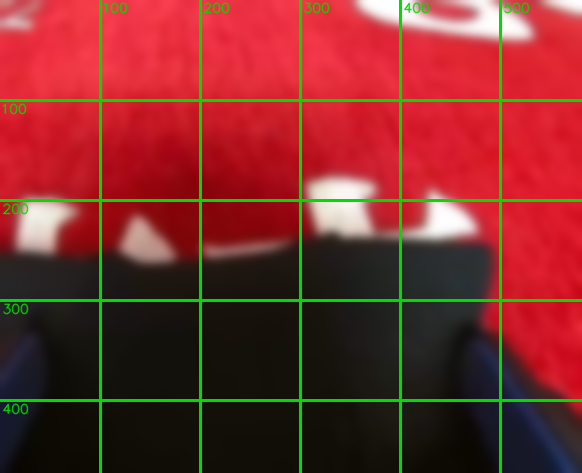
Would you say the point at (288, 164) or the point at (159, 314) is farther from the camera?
Looks like the point at (288, 164).
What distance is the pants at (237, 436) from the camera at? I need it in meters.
Roughly 0.121 m from the viewpoint.
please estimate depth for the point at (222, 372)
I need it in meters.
Estimated at 0.129 m.
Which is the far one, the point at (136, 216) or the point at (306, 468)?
The point at (136, 216) is farther.
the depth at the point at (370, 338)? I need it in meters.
Approximately 0.136 m.
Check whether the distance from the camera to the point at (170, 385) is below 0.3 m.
Yep.
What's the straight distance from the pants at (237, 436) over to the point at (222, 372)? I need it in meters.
The distance is about 0.018 m.
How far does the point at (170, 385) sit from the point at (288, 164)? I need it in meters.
Roughly 0.096 m in a straight line.
